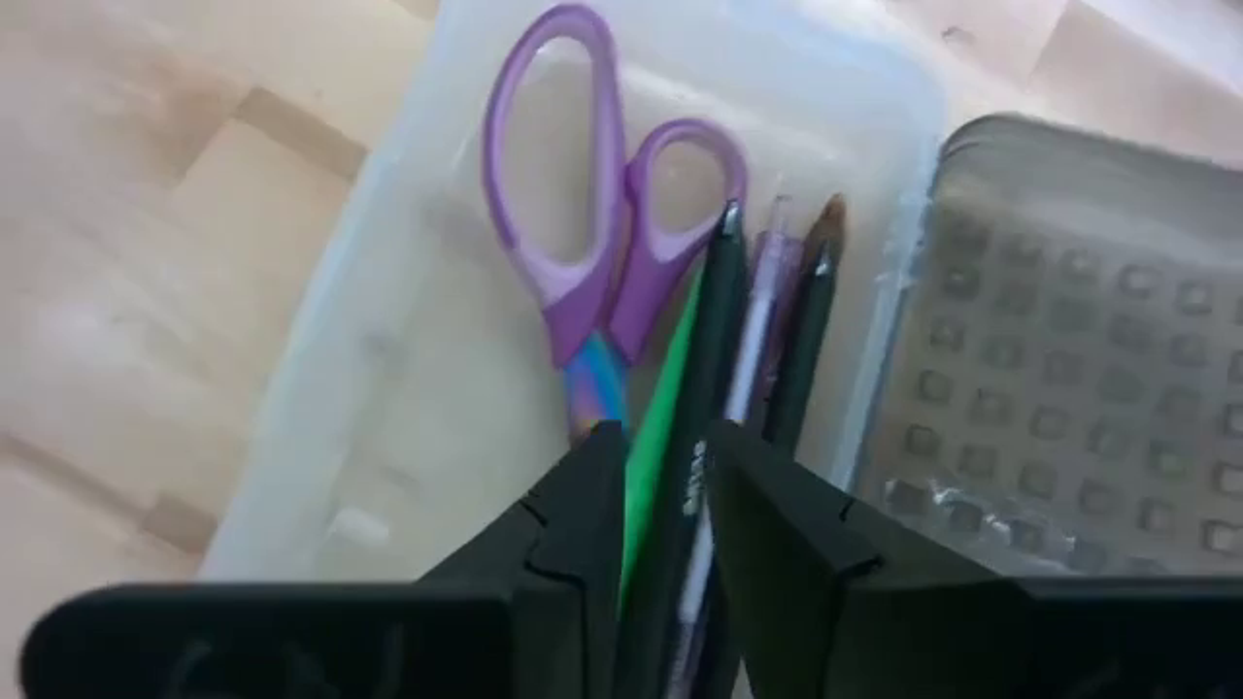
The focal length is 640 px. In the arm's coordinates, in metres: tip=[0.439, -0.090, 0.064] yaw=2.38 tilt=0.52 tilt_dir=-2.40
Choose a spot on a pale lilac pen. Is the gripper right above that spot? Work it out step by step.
Pale lilac pen: at (754, 332)
Going straight down, the gripper lands at: (651, 451)
Offset right in the picture ≈ 0.030 m
Offset up in the picture ≈ 0.033 m
Picture right, in the arm's axes = (cos(yaw), sin(yaw)) = (cos(2.38), sin(2.38)) = (-0.724, 0.690)
Picture up, in the arm's axes = (-sin(yaw), cos(yaw)) = (-0.690, -0.724)
Move = offset right × picture right + offset up × picture up = 0.030 × (-0.724, 0.690) + 0.033 × (-0.690, -0.724) = (-0.044, -0.003) m
New position = tip + move = (0.439, -0.090) + (-0.044, -0.003) = (0.395, -0.093) m
Distance to move = √((-0.044)² + (-0.003)²) = 0.044 m
Lined up (within 0.02 m)? 0.044 ≥ 0.02, so no
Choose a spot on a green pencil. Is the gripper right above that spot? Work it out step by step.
Green pencil: at (657, 437)
Going straight down, the gripper lands at: (651, 451)
Offset right in the picture ≈ 0.002 m
Offset up in the picture ≈ 0.003 m
Picture right, in the arm's axes = (cos(yaw), sin(yaw)) = (cos(2.38), sin(2.38)) = (-0.724, 0.690)
Picture up, in the arm's axes = (-sin(yaw), cos(yaw)) = (-0.690, -0.724)
Move = offset right × picture right + offset up × picture up = 0.002 × (-0.724, 0.690) + 0.003 × (-0.690, -0.724) = (-0.004, -0.001) m
New position = tip + move = (0.439, -0.090) + (-0.004, -0.001) = (0.435, -0.091) m
Distance to move = √((-0.004)² + (-0.001)²) = 0.004 m
Lined up (within 0.02 m)? 0.004 < 0.02, so yes
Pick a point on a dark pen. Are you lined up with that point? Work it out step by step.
Dark pen: at (709, 369)
Going straight down, the gripper lands at: (651, 451)
Offset right in the picture ≈ 0.016 m
Offset up in the picture ≈ 0.021 m
Picture right, in the arm's axes = (cos(yaw), sin(yaw)) = (cos(2.38), sin(2.38)) = (-0.724, 0.690)
Picture up, in the arm's axes = (-sin(yaw), cos(yaw)) = (-0.690, -0.724)
Move = offset right × picture right + offset up × picture up = 0.016 × (-0.724, 0.690) + 0.021 × (-0.690, -0.724) = (-0.026, -0.004) m
New position = tip + move = (0.439, -0.090) + (-0.026, -0.004) = (0.413, -0.094) m
Distance to move = √((-0.026)² + (-0.004)²) = 0.026 m
Lined up (within 0.02 m)? 0.026 ≥ 0.02, so no
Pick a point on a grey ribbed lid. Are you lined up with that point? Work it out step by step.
Grey ribbed lid: at (1051, 369)
Going straight down, the gripper lands at: (651, 451)
Offset right in the picture ≈ 0.124 m
Offset up in the picture ≈ 0.025 m
Picture right, in the arm's axes = (cos(yaw), sin(yaw)) = (cos(2.38), sin(2.38)) = (-0.724, 0.690)
Picture up, in the arm's axes = (-sin(yaw), cos(yaw)) = (-0.690, -0.724)
Move = offset right × picture right + offset up × picture up = 0.124 × (-0.724, 0.690) + 0.025 × (-0.690, -0.724) = (-0.107, 0.067) m
New position = tip + move = (0.439, -0.090) + (-0.107, 0.067) = (0.332, -0.023) m
Distance to move = √((-0.107)² + 0.067²) = 0.126 m
Lined up (within 0.02 m)? 0.126 ≥ 0.02, so no
